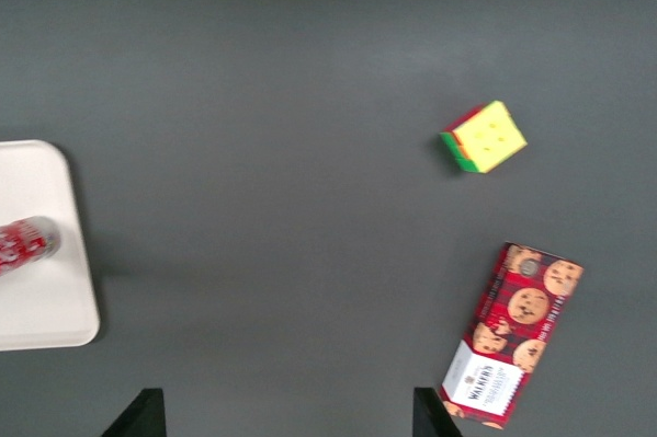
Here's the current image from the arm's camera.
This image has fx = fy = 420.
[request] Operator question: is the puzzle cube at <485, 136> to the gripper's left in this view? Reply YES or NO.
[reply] NO
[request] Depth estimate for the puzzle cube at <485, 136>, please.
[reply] about 17.8 inches
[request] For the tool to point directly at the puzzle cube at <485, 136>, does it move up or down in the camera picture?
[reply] up
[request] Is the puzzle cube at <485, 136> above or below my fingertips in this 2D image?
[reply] above
